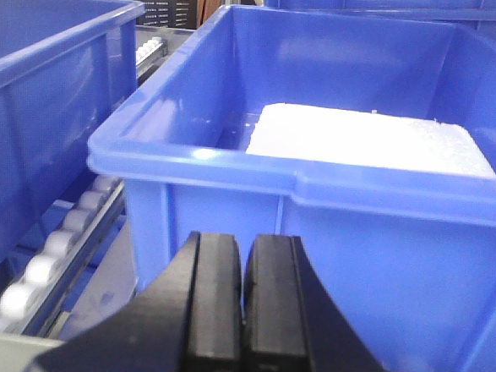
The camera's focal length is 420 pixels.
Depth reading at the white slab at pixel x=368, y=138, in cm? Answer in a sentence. I'd estimate 45.8 cm.
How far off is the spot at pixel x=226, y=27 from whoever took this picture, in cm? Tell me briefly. Roughly 56.9 cm from the viewpoint.
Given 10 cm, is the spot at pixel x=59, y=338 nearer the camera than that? Nope.
